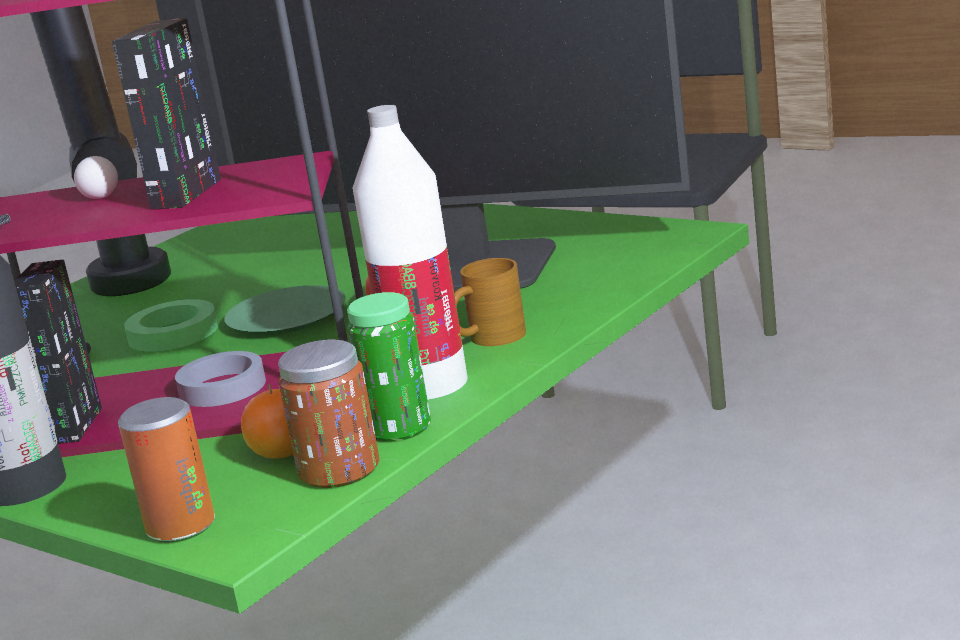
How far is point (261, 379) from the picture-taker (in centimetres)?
169.5

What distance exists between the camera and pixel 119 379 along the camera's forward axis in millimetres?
1782

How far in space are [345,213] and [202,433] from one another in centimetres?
30.3

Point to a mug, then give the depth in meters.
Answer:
(492, 302), 1.719 meters

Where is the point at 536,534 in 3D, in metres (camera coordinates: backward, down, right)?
(-2.684, 0.381, 0.100)

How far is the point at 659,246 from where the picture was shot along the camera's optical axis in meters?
1.98

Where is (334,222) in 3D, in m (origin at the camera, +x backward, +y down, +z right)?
(-2.291, -0.148, -0.221)

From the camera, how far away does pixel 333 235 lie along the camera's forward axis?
87.77 inches

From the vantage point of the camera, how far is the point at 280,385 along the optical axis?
1440 mm

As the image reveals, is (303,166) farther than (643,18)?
No

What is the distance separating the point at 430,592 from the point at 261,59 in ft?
3.33

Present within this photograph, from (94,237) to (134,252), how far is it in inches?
23.27

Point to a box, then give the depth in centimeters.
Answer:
[167,112], 153.8 centimeters

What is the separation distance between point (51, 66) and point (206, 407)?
621mm

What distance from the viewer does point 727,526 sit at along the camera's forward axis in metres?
2.62

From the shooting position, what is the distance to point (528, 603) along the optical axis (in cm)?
247.6

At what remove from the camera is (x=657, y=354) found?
3353mm

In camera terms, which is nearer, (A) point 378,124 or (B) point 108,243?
(A) point 378,124

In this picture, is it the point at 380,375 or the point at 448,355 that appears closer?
the point at 380,375
